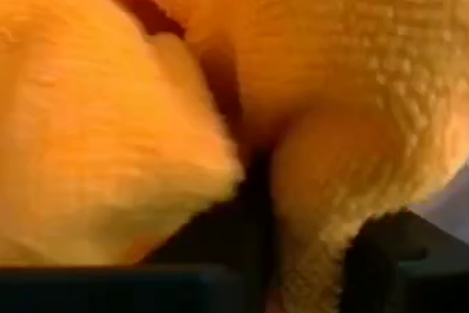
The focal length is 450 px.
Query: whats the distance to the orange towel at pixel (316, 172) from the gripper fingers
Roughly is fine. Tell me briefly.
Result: Close to 39 millimetres.
